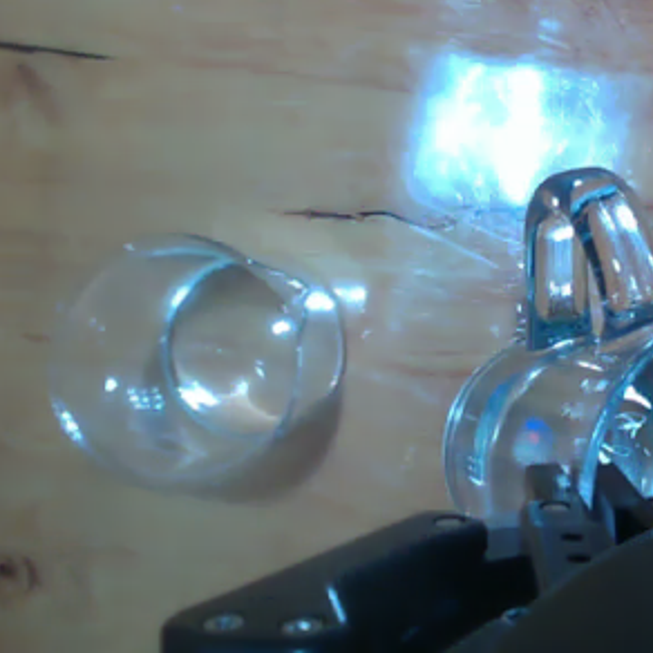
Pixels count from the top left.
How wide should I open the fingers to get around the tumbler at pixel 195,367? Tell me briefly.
Best guess: 5 inches.

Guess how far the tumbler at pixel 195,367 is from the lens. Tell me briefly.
Around 18 inches.

